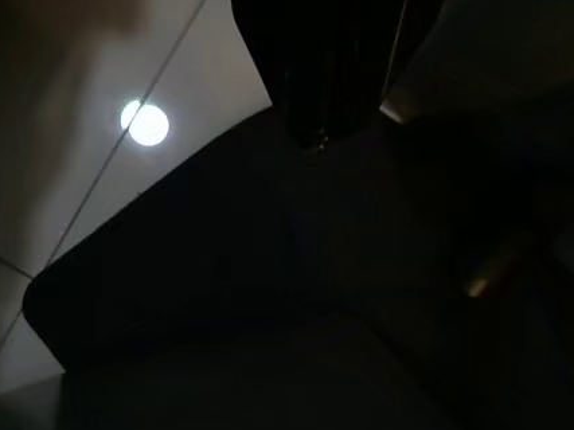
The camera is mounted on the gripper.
Question: how far away is the spot at pixel (85, 238) from the camera in this shot
Measure in inches. Use a full sentence.
Answer: The camera is separated from the spot at pixel (85, 238) by 25.8 inches.

Question: Estimate the distance from the camera to the spot at pixel (161, 132). Measure in inches. Use a full sentence.
Answer: Measured from the camera, the spot at pixel (161, 132) is 25.8 inches away.

Question: From the camera, how far is the spot at pixel (175, 38) in inches? Use a full sentence.
Answer: Looking through the camera, the spot at pixel (175, 38) is about 25.2 inches away.

Question: In three-dimensional space, how far apart are the spot at pixel (175, 38) and the spot at pixel (230, 159) in inches? Use a full sentence.
Answer: Taking depth into account, the spot at pixel (175, 38) and the spot at pixel (230, 159) are 6.4 inches apart.

